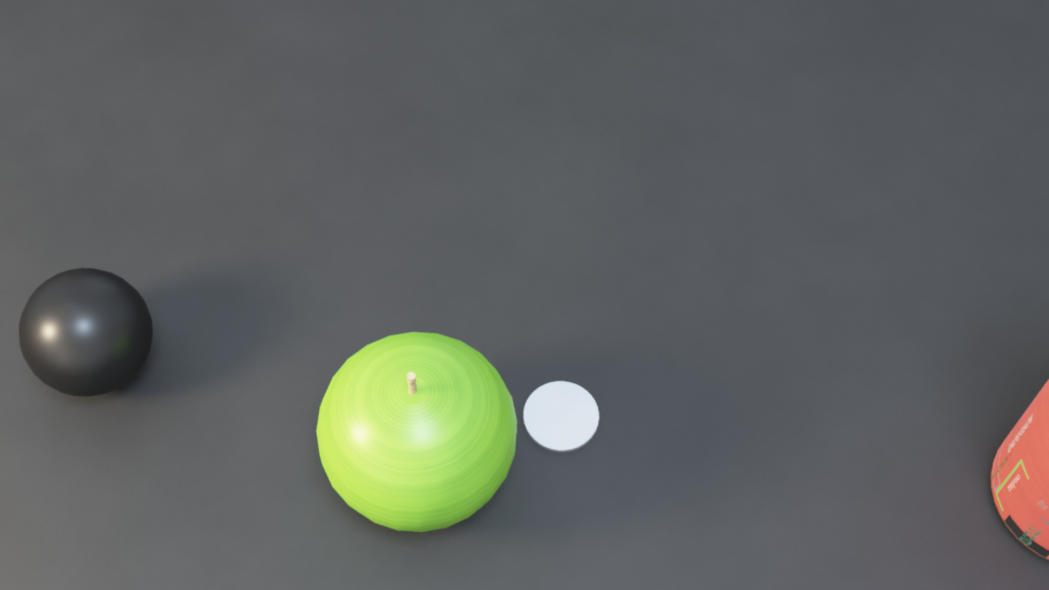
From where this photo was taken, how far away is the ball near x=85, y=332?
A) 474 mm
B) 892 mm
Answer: A)
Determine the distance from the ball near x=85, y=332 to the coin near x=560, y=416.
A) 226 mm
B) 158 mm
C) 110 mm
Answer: B)
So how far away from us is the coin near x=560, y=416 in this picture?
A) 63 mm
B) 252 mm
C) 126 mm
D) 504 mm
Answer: D)
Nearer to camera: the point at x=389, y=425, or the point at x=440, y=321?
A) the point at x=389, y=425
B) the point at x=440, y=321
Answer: A)
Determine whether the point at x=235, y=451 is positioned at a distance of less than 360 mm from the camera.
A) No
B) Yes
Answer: A)
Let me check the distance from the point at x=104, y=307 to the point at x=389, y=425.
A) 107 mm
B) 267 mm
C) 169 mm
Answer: A)
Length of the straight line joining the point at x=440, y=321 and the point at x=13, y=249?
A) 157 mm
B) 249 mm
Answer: A)
